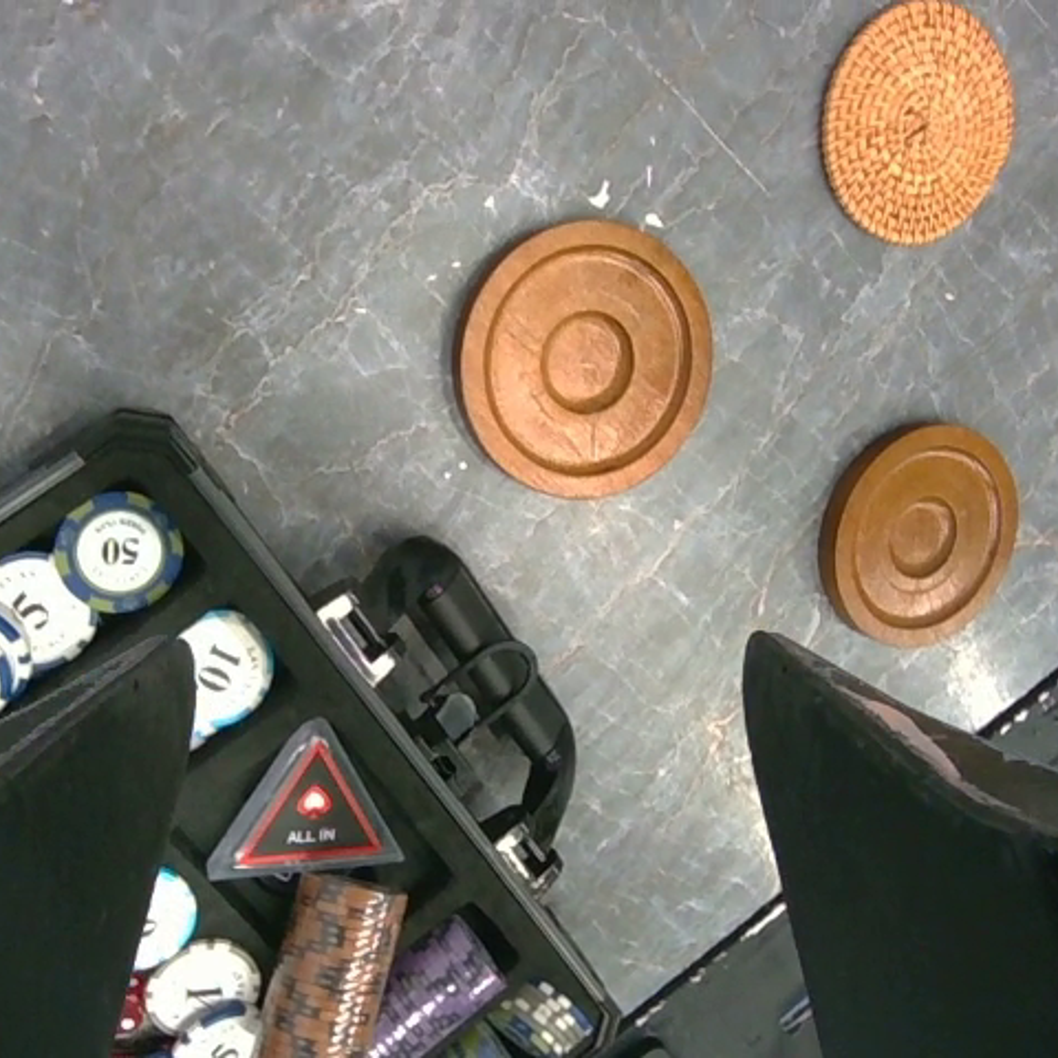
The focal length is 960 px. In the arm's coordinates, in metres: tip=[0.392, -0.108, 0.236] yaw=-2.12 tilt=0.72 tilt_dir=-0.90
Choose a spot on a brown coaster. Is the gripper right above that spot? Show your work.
Brown coaster: pixel (587, 340)
Going straight down, the gripper lands at: (295, 462)
Error right in the picture ≈ 0.117 m
Error up in the picture ≈ 0.044 m
Picture right, in the arm's axes = (cos(yaw), sin(yaw)) = (cos(-2.12), sin(-2.12)) = (-0.522, -0.853)
Picture up, in the arm's axes = (-sin(yaw), cos(yaw)) = (0.853, -0.522)
Move = error right × picture right + error up × picture up = 0.117 × (-0.522, -0.853) + 0.044 × (0.853, -0.522) = (-0.024, -0.123) m
New position = tip + move = (0.392, -0.108) + (-0.024, -0.123) = (0.368, -0.231) m
Distance to move = √((-0.024)² + (-0.123)²) = 0.125 m
Lined up (within 0.02 m)? 0.125 ≥ 0.02, so no
